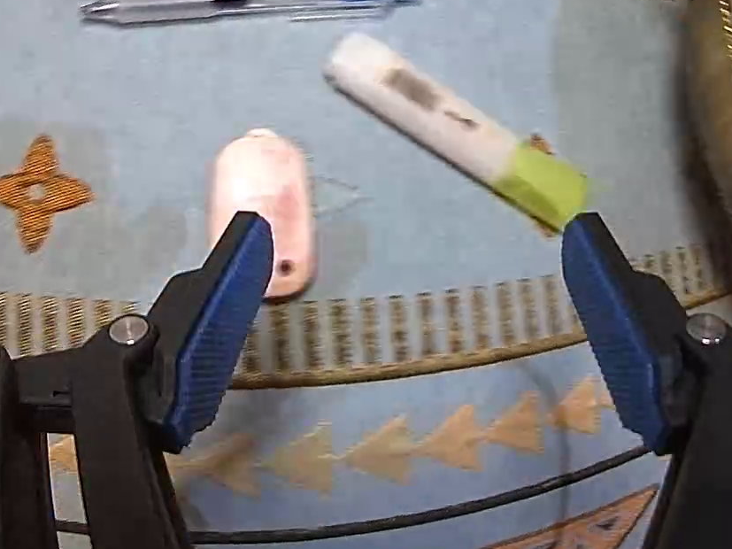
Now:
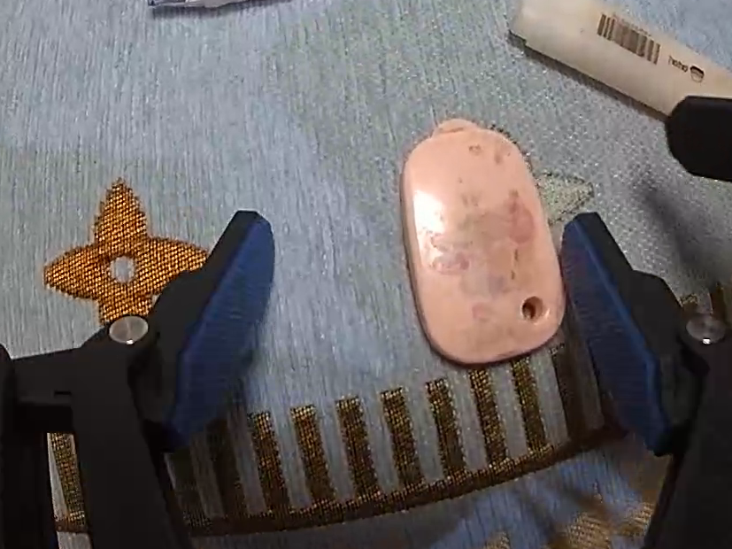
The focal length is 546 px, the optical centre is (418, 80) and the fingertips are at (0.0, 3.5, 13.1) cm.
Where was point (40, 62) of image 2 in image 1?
[4, 42]
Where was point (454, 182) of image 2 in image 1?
[247, 171]
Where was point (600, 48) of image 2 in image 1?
[387, 94]
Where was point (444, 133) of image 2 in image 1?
[249, 137]
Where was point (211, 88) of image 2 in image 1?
[113, 80]
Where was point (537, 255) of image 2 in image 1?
[298, 231]
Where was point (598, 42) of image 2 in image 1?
[386, 90]
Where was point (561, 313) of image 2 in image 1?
[308, 275]
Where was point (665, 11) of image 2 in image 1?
[472, 70]
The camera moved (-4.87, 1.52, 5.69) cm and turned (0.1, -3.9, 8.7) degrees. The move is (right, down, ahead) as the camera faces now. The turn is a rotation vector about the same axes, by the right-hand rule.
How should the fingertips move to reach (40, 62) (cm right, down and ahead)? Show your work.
In image 1: (4, 42)
Lens distortion: too large to triangulate
Depth by eye ≈ 13.2 cm
Right of the camera ≈ -11.1 cm
Down from the camera ≈ -0.5 cm
From the fingertips = (right, down, depth) - fingertips = (-11.1, -0.5, 13.2) - (0.0, 3.5, 13.1) = (-11.1, -4.0, 0.1) cm
If I closed now, would that point be between the fingertips? no
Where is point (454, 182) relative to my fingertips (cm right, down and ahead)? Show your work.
In image 1: (247, 171)
Lens distortion: small
With the camera's turn undone = (247, 171) rotated by (-0.1, 3.9, -8.7) degrees = (302, 192)
Shift in x = 302 - 454 = -152 px
Pixels from centre = 302 - 418 = -116 px
Depth = (focal length * move right - pixels from centre * move ahead) / shift = (546 * (-4.87) - (-116) * 5.69) / (-152) = (-2659.02 - (-660.04)) / (-152) = -1998.98 / (-152) = 13.2 cm
Right of the camera = (x - centre x) * depth / focal length = (454 - 418) * 13.2 / 546 = 0.9 cm
Down from the camera = (y - centre y) * depth / focal length = (182 - 80) * 13.2 / 546 = 2.5 cm
From the fingertips = (right, down, depth) - fingertips = (0.9, 2.5, 13.2) - (0.0, 3.5, 13.1) = (0.9, -1.0, 0.1) cm
If I closed now, would that point be between the fingertips? yes
